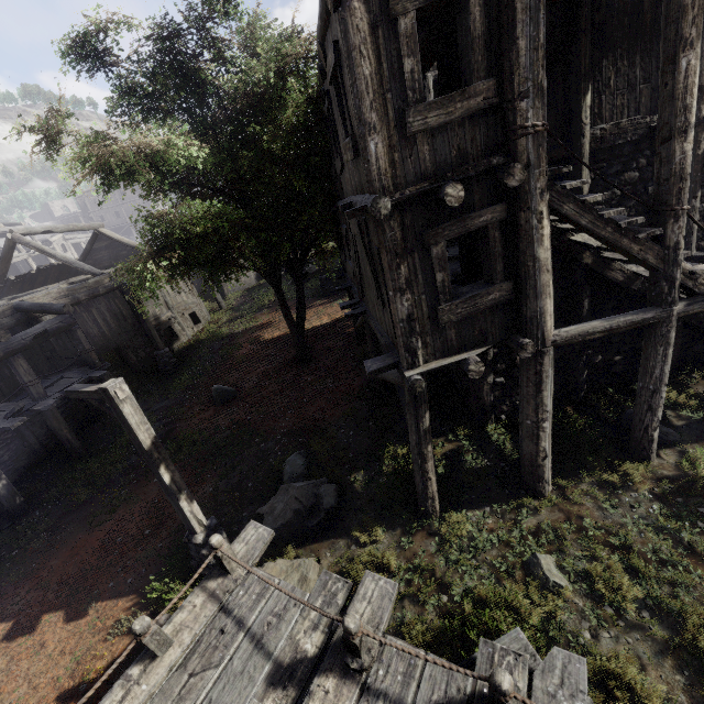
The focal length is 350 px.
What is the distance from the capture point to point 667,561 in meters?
5.82

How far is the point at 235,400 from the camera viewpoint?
1418 cm

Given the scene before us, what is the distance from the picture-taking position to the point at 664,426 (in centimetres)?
805

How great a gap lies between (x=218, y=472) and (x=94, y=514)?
364cm

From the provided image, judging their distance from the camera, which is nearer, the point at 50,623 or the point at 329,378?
the point at 50,623

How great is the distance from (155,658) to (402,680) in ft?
9.95

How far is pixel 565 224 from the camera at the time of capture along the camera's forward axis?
735cm

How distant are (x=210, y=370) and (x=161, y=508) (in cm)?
837

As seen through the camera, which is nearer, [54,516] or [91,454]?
[54,516]

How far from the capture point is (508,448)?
28.1 feet

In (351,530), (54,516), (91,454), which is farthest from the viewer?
(91,454)

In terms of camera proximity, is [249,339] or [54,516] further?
[249,339]

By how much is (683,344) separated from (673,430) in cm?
268

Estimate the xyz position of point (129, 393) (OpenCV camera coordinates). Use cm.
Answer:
(-377, 70, 596)

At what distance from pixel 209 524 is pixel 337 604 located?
12.5ft

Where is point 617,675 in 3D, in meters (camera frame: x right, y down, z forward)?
(3.56, 4.34, 4.71)

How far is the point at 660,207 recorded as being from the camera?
5.60 m

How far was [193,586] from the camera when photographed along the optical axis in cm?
760

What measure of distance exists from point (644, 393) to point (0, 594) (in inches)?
607

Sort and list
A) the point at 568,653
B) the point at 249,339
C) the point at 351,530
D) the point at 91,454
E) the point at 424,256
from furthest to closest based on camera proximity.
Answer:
the point at 249,339
the point at 91,454
the point at 351,530
the point at 424,256
the point at 568,653

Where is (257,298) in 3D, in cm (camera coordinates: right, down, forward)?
(-702, -398, 2627)

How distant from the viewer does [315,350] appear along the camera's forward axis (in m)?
16.3

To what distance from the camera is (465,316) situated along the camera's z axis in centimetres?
590
